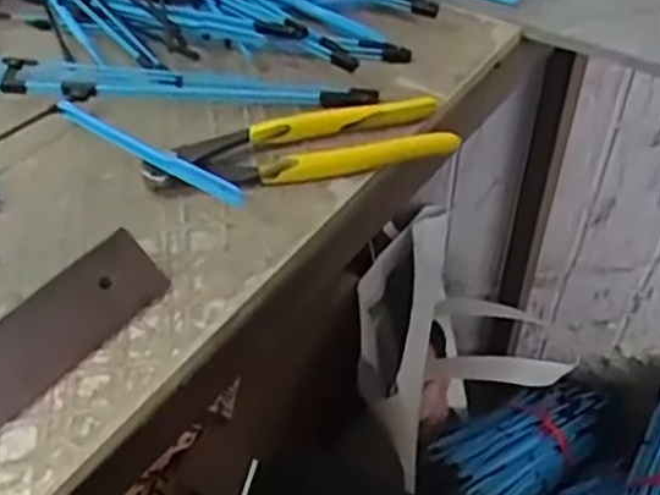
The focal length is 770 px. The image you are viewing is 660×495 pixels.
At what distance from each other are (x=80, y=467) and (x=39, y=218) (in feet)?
0.483

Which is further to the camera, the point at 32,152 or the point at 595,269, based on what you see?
the point at 595,269

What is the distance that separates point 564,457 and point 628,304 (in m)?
0.181

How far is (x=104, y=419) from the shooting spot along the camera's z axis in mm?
311

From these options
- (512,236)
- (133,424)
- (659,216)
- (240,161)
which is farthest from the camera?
(512,236)

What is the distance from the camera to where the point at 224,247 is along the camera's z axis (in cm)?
37.8

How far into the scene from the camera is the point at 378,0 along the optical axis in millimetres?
515

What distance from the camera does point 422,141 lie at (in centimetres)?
41.2

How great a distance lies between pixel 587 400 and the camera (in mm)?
907

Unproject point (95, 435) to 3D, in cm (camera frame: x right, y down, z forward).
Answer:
(-9.4, 7.5, 30.7)

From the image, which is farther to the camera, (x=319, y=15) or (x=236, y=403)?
(x=236, y=403)

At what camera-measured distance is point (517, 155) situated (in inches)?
33.60

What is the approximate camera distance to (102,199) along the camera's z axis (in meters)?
0.403

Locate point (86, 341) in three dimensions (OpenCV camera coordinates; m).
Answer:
(-0.106, 0.041, 0.334)

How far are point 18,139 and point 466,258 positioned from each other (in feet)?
2.102

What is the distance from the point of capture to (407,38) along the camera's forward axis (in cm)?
51.6

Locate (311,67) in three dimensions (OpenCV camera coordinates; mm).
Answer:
(-12, -114, 493)

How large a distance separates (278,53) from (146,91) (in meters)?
0.090

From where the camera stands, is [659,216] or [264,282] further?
[659,216]

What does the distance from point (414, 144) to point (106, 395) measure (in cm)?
20.2

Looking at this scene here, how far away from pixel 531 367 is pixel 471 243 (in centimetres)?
29.0

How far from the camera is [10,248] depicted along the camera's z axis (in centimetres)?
37.9

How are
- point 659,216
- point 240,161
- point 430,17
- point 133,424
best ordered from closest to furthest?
1. point 133,424
2. point 240,161
3. point 430,17
4. point 659,216
